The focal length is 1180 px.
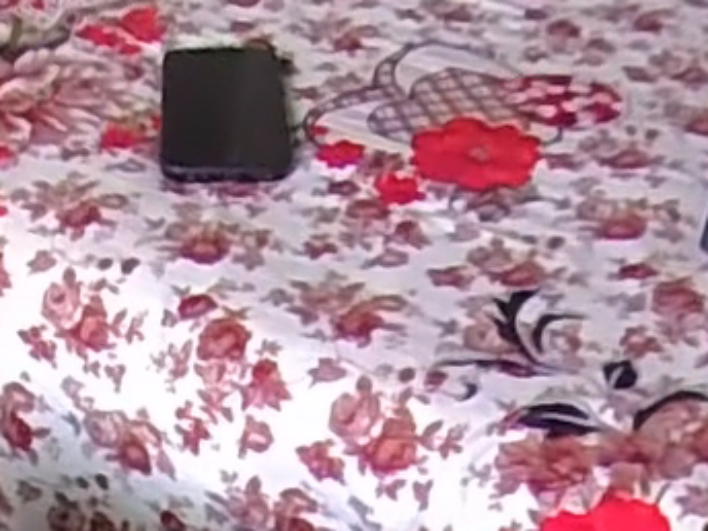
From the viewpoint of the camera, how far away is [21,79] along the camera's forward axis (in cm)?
73.7

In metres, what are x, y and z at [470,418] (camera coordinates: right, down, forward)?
(0.050, 0.067, 0.527)

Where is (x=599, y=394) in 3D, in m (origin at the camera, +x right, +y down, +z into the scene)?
(0.107, 0.057, 0.536)

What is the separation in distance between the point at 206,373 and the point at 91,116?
231mm

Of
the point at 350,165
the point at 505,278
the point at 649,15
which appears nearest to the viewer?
the point at 505,278

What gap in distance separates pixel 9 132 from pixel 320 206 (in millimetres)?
194

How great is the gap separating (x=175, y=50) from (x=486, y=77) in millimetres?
207

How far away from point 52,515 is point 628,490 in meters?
0.321

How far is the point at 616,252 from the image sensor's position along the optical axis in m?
0.638

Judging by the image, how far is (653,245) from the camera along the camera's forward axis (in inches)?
25.45

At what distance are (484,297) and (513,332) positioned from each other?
0.031 meters

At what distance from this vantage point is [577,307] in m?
0.596

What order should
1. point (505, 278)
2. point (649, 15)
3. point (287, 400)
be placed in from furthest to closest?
point (649, 15) → point (505, 278) → point (287, 400)

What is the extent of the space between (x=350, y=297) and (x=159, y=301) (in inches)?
3.77

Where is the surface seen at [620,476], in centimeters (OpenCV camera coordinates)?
(10.9, 8.8, 50.4)

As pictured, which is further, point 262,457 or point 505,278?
point 505,278

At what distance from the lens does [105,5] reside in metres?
0.826

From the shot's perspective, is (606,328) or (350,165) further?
(350,165)

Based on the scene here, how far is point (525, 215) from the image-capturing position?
2.180ft

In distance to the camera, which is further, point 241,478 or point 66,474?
point 66,474

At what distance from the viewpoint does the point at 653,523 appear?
0.490 metres

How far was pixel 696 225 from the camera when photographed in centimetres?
66.6

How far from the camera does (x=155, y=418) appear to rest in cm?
57.5
